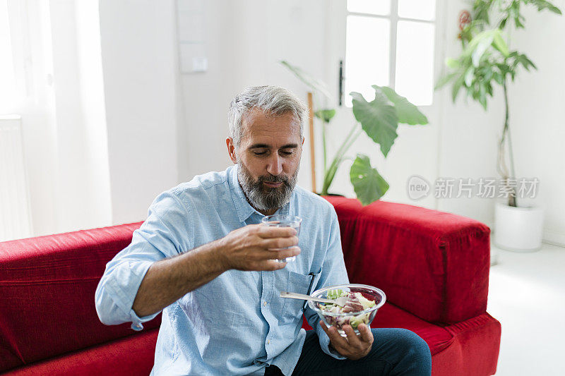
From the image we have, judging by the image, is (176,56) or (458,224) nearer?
(458,224)

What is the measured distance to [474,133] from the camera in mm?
3889

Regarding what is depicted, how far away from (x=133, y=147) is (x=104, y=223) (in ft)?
1.45

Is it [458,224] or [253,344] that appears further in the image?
[458,224]

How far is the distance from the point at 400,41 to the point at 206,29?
1.42 metres

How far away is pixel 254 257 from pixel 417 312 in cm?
101

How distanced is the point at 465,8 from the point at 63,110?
2.92m

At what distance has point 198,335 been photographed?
1.15 metres

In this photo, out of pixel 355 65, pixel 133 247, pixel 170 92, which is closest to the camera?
pixel 133 247

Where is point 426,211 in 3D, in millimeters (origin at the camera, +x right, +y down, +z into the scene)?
(529, 86, 1804)

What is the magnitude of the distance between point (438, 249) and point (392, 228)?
194mm

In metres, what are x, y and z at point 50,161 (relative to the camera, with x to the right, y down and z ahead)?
(-1.24, -0.14, 2.62)

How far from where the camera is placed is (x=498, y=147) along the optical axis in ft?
13.2

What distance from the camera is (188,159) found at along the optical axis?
9.34 ft

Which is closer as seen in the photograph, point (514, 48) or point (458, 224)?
point (458, 224)

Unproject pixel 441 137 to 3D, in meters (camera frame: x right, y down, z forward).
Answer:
(1.20, -0.38, 3.69)

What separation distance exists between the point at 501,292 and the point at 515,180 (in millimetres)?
1455

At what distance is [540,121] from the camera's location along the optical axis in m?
3.79

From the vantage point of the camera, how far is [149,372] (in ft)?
4.49

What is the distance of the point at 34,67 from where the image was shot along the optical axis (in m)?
2.53

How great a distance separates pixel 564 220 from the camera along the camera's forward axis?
372 centimetres

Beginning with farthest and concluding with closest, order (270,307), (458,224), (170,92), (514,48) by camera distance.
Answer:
1. (514,48)
2. (170,92)
3. (458,224)
4. (270,307)

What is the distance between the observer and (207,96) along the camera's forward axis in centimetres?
285
